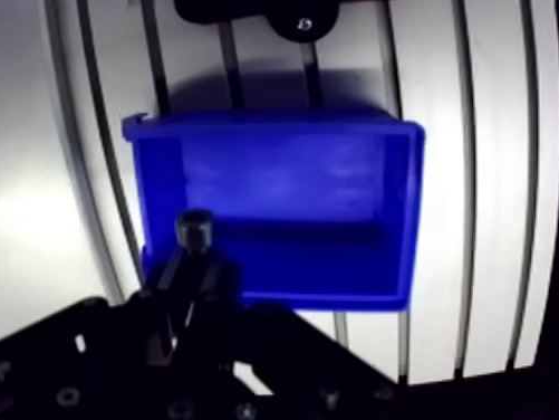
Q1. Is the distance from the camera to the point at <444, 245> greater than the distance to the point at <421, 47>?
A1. Yes

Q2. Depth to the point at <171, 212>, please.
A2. 0.284 m

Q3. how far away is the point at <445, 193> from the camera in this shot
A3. 0.275 m

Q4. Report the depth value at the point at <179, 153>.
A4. 0.280 m

